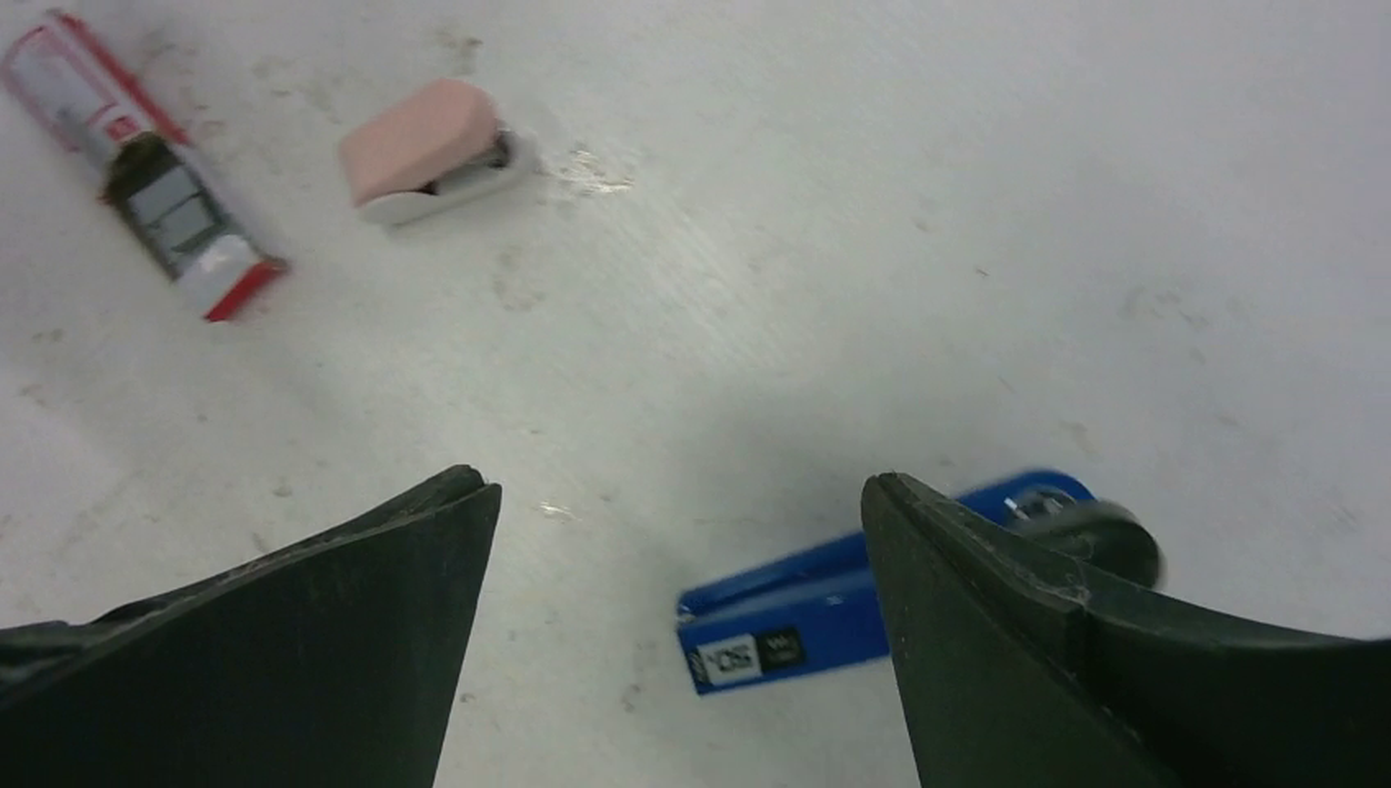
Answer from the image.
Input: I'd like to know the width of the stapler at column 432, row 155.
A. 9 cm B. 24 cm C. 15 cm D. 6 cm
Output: D.
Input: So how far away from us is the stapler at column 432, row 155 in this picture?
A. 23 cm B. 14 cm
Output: A.
